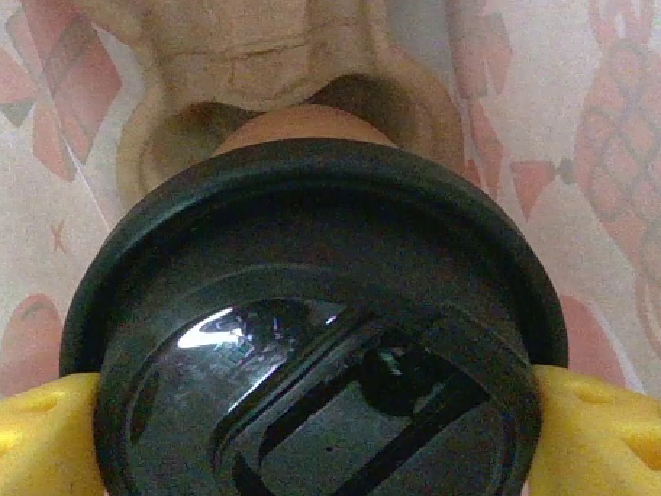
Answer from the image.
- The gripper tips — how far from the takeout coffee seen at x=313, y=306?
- 0.028 meters
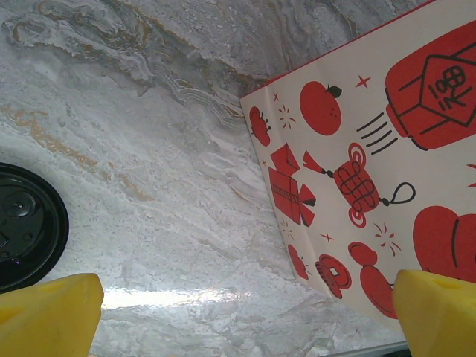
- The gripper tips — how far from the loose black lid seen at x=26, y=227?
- 0.194 meters
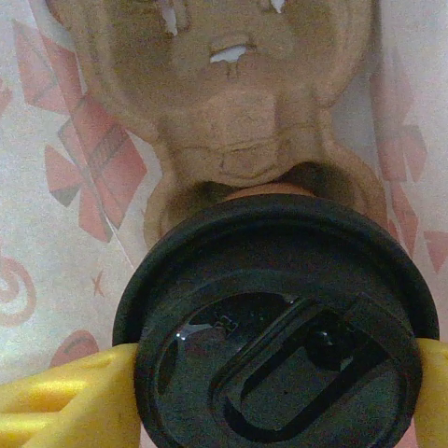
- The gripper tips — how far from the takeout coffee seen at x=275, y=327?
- 0.022 meters
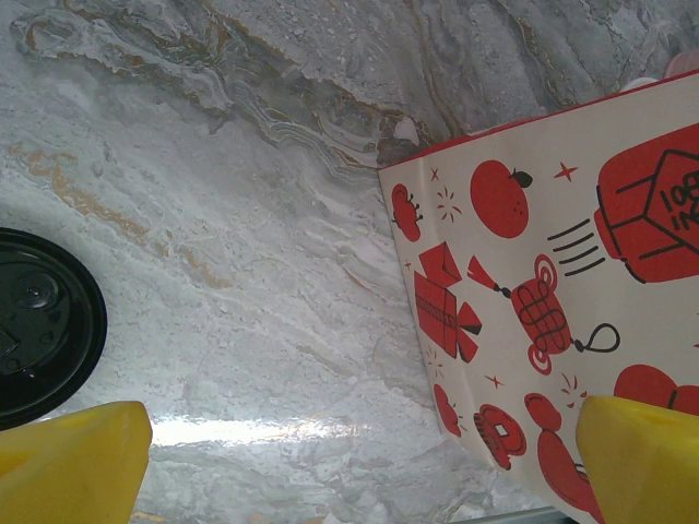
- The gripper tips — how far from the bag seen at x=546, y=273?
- 0.133 meters
